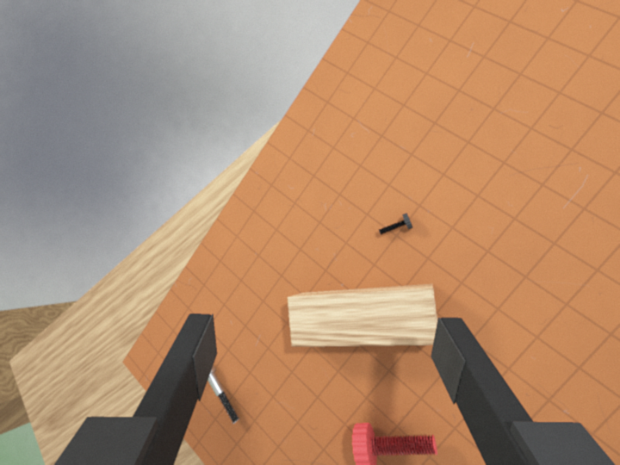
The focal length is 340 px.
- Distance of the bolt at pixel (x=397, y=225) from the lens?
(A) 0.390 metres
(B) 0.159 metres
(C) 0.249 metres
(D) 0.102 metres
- (C) 0.249 metres
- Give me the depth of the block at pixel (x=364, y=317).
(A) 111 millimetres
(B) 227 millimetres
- (B) 227 millimetres
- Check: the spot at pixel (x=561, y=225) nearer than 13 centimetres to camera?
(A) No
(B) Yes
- (A) No
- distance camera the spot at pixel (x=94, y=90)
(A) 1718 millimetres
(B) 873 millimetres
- (A) 1718 millimetres
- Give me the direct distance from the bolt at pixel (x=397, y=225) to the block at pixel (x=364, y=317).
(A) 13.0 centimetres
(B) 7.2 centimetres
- (B) 7.2 centimetres
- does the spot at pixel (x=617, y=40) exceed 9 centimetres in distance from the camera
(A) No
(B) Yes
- (B) Yes
